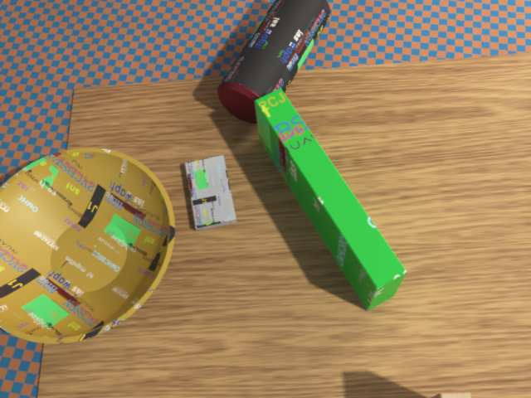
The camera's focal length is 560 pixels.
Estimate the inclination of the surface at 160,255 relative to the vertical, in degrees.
42
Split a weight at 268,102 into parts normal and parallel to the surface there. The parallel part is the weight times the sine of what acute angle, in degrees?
0
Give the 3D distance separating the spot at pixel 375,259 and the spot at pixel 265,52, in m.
0.21
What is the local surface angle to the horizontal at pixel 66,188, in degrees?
38
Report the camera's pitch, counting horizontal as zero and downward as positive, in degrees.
65
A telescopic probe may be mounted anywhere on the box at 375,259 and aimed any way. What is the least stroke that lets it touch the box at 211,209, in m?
0.04
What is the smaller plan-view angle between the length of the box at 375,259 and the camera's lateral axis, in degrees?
62
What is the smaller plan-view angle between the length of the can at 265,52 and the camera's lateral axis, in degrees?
62
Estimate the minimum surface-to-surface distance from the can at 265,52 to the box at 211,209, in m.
0.04
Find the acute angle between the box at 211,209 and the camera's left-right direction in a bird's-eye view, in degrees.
78
